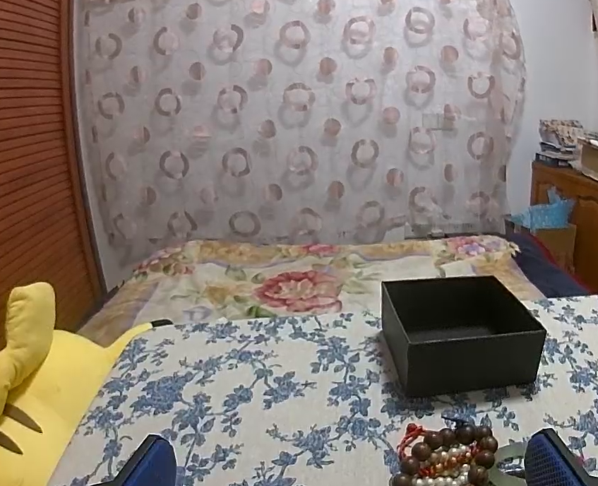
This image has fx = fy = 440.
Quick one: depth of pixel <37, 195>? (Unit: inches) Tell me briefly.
From the viewpoint of this photo, pixel <37, 195> is 40.0 in away.

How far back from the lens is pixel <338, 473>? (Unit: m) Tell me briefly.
The distance between the lens and pixel <338, 473> is 0.276 m.

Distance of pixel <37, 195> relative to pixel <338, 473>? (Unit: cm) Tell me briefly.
A string stretched from pixel <338, 473> to pixel <37, 195> would measure 108.4 cm.

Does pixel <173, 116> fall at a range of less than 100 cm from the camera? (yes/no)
no

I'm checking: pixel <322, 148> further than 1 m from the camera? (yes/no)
yes

